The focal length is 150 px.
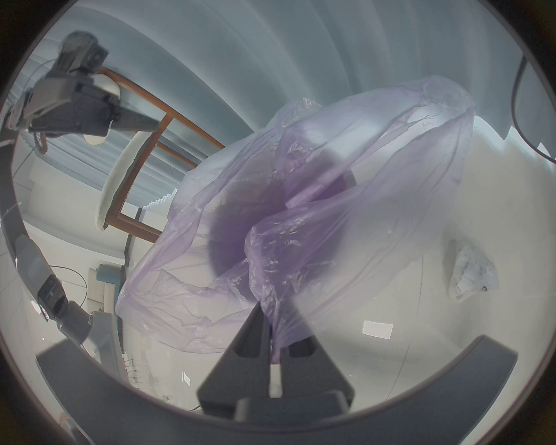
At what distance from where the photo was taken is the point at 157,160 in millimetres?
674

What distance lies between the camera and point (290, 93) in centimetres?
36.6

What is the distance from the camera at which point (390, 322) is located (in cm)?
21.6

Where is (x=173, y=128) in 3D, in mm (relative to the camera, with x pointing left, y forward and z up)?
(437, 493, 396)

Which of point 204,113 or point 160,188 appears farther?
point 160,188

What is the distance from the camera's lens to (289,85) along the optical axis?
0.344m

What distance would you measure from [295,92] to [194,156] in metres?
0.589

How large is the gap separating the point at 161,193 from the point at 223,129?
126.2cm

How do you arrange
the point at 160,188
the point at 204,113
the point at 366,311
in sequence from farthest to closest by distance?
the point at 160,188
the point at 204,113
the point at 366,311

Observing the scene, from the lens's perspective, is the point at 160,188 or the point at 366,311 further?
the point at 160,188

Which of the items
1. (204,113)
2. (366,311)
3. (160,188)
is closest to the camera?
(366,311)

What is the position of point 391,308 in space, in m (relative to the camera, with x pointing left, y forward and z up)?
(-0.225, 0.227, -0.170)

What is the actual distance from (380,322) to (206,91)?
0.776 metres

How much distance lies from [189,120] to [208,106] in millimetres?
80

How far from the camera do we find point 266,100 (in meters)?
0.365

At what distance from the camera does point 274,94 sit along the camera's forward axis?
1.168 ft

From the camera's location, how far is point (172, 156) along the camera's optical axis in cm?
65.5

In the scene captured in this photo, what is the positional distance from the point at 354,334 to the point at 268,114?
613 millimetres

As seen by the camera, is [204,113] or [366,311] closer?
[366,311]

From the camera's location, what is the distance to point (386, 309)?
0.231 metres

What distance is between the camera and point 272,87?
338 millimetres

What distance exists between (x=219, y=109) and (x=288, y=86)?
24.4cm

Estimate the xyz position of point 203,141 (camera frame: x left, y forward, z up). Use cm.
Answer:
(35.0, 61.5, 38.1)
